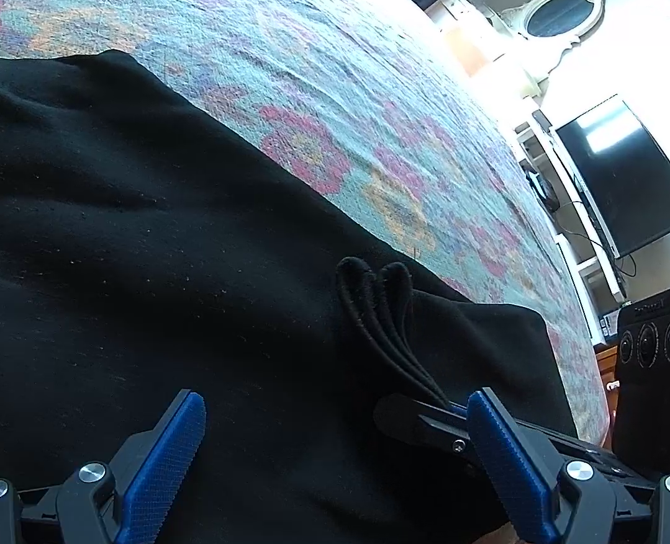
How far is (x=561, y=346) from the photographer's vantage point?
470mm

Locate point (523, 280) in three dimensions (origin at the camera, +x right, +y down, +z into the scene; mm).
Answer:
(242, 9, 447)

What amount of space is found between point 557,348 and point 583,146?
1872mm

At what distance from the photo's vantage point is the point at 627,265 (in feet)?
5.144

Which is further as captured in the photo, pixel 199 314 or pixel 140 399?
pixel 199 314

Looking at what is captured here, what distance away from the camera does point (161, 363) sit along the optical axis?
0.359 ft

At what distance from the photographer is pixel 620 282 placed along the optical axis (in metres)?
1.413

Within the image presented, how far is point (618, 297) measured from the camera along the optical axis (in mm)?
1380

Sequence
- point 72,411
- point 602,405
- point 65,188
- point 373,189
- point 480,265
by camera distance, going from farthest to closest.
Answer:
point 602,405, point 480,265, point 373,189, point 65,188, point 72,411

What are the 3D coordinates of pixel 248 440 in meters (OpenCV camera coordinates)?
(-0.030, 0.057, 0.117)

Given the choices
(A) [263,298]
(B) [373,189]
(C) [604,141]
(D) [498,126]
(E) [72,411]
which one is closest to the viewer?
(E) [72,411]

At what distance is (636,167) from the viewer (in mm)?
1448

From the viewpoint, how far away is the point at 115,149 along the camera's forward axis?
0.125 m

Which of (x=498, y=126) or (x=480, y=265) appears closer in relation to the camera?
(x=480, y=265)

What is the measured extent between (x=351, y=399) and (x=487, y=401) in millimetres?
65

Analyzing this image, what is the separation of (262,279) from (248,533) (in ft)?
0.308

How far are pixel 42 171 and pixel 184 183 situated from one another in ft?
0.194

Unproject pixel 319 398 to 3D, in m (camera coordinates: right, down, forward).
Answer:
(-0.006, 0.049, 0.142)

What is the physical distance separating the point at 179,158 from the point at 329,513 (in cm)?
15.2

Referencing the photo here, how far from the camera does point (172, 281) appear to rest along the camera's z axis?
4.71 inches

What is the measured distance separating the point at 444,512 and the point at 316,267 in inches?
5.12

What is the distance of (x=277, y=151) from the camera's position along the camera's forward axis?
0.217 m
